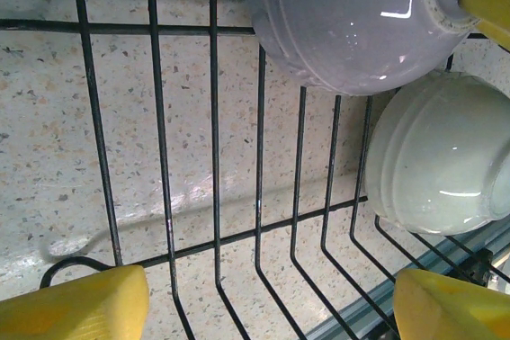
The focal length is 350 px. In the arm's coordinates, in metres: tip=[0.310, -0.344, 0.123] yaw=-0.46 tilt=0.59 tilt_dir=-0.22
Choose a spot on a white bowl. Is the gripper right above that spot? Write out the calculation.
White bowl: at (451, 158)
Spot straight below the gripper: (157, 168)
Offset right in the picture ≈ 0.147 m
Offset up in the picture ≈ -0.004 m
Picture right, in the arm's axes = (cos(yaw), sin(yaw)) = (cos(-0.46), sin(-0.46)) = (0.896, -0.444)
Picture up, in the arm's axes = (-sin(yaw), cos(yaw)) = (0.444, 0.896)
Move = offset right × picture right + offset up × picture up = 0.147 × (0.896, -0.444) + (-0.004) × (0.444, 0.896) = (0.130, -0.069) m
Goal = tip + move = (0.310, -0.344) + (0.130, -0.069) = (0.440, -0.413) m
Length of the move = √(0.130² + (-0.069)²) = 0.147 m
Lined up (within 0.02 m)? 0.147 ≥ 0.02, so no
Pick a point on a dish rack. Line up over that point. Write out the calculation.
Dish rack: at (363, 328)
Spot straight below the gripper: (157, 168)
Offset right in the picture ≈ 0.177 m
Offset up in the picture ≈ -0.205 m
Picture right, in the arm's axes = (cos(yaw), sin(yaw)) = (cos(-0.46), sin(-0.46)) = (0.896, -0.444)
Picture up, in the arm's axes = (-sin(yaw), cos(yaw)) = (0.444, 0.896)
Move = offset right × picture right + offset up × picture up = 0.177 × (0.896, -0.444) + (-0.205) × (0.444, 0.896) = (0.068, -0.262) m
Goal = tip + move = (0.310, -0.344) + (0.068, -0.262) = (0.378, -0.606) m
Length of the move = √(0.068² + (-0.262)²) = 0.271 m
Lined up before the move (within 0.02 m)? 0.271 ≥ 0.02, so no
